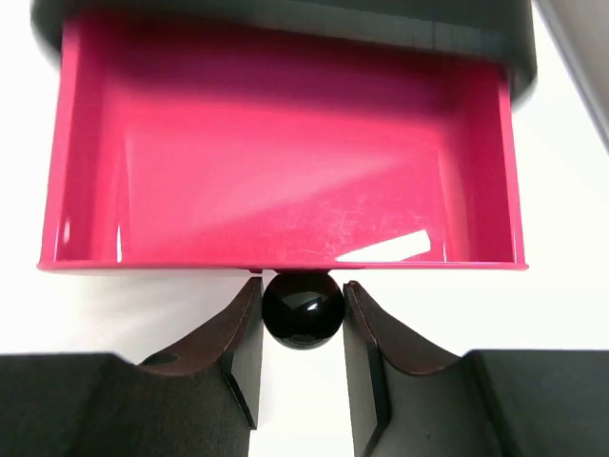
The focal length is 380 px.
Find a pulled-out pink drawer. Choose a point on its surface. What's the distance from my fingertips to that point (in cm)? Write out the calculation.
Where the fingertips would meet: at (304, 287), depth: about 14.9 cm
Pulled-out pink drawer: at (285, 162), depth: about 16.3 cm
Forward = object depth - fingertip depth = 16.3 - 14.9 = 1.4 cm
Right of the fingertips: about -0.8 cm
Down from the fingertips: about -5.2 cm
Straight-line distance = sqrt(forward^2 + right^2 + down^2) = sqrt(1.4^2 + (-0.8)^2 + (-5.2)^2) = 5.4 cm
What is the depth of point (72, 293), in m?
0.26
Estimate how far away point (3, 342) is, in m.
0.25
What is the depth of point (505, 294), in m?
0.32
